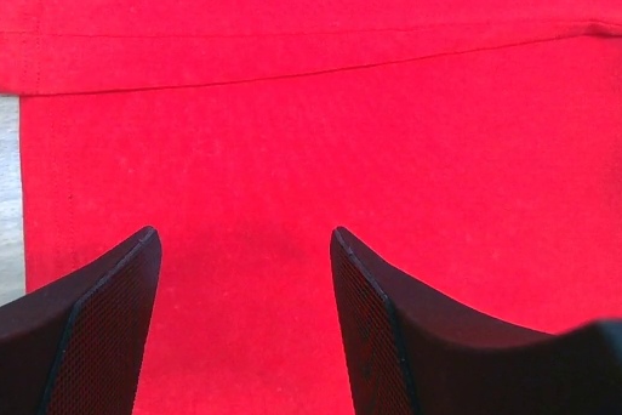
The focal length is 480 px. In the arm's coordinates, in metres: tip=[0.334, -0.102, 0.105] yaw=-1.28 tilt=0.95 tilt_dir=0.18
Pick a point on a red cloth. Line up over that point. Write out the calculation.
Red cloth: at (406, 63)
Going straight down, the gripper lands at: (221, 228)
Offset right in the image ≈ 0.098 m
Offset up in the image ≈ 0.088 m
Image right, in the arm's axes = (cos(yaw), sin(yaw)) = (cos(-1.28), sin(-1.28)) = (0.287, -0.958)
Image up, in the arm's axes = (-sin(yaw), cos(yaw)) = (0.958, 0.287)
Move = offset right · image right + offset up · image up = 0.098 · (0.287, -0.958) + 0.088 · (0.958, 0.287) = (0.112, -0.069) m
New position = tip + move = (0.334, -0.102) + (0.112, -0.069) = (0.446, -0.171) m
Length of the move = √(0.112² + (-0.069)²) = 0.132 m
Lined up before the move (within 0.02 m)? 0.132 ≥ 0.02, so no
